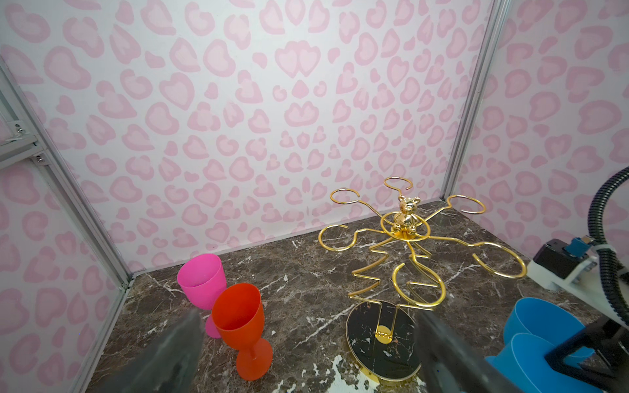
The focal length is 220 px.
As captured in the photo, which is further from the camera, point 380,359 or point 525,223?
point 525,223

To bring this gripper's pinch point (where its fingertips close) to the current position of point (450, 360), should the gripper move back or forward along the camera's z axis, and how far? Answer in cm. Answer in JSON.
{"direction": "back", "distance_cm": 2.3}

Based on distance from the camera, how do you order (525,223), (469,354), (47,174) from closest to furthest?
1. (469,354)
2. (47,174)
3. (525,223)

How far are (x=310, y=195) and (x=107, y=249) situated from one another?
60.0 cm

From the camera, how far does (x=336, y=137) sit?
0.69 metres

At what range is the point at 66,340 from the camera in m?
0.48

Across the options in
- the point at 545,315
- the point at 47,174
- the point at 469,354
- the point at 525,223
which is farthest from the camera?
the point at 525,223

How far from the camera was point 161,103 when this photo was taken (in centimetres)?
52.3

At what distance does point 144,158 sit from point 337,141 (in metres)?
0.53

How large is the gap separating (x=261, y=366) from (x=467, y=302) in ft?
1.62

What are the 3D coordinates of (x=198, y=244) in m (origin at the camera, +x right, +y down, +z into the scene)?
(-0.352, 0.147, 0.711)

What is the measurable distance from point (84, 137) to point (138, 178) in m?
0.13

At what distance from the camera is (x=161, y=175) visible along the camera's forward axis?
59.0 cm

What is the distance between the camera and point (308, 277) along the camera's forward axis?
24.30 inches

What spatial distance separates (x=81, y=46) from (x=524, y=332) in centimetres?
90.5

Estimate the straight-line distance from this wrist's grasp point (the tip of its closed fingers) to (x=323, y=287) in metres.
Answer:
0.53

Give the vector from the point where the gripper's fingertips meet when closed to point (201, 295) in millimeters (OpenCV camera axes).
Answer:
(-202, 127, 325)

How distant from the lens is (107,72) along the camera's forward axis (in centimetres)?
47.0

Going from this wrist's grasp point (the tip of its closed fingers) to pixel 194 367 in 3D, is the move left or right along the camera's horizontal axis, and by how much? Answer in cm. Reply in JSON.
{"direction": "left", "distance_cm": 4.4}

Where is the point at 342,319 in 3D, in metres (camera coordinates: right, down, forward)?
(0.081, 0.270, 0.514)

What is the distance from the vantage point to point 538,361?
281 millimetres

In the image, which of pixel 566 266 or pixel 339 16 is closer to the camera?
pixel 566 266

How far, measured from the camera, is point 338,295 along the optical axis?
567 millimetres

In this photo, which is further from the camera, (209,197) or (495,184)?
(495,184)

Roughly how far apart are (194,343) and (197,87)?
58.0cm

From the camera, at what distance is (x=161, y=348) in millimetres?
71

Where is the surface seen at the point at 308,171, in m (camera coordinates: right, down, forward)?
(0.002, -0.076, 0.716)
